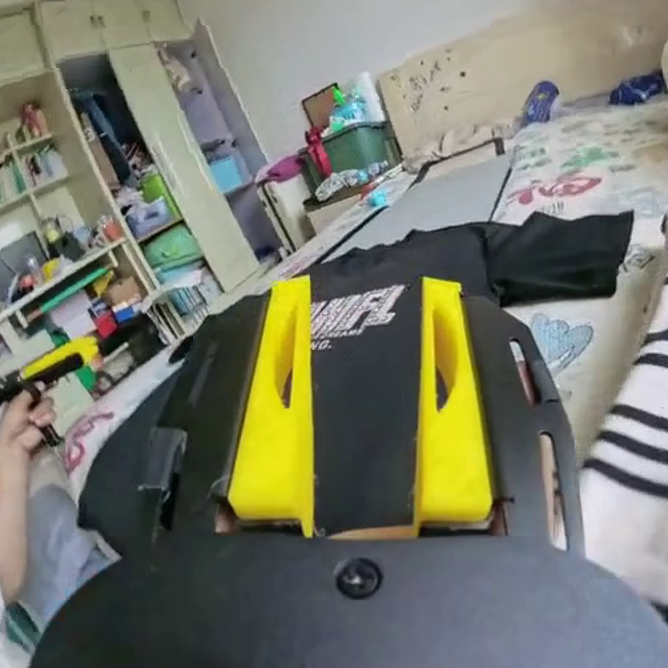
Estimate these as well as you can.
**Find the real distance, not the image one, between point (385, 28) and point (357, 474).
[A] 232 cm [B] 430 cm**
A

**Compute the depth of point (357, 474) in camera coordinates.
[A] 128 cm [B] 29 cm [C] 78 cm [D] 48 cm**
B

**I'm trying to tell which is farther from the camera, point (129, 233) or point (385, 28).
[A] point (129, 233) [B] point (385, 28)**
A

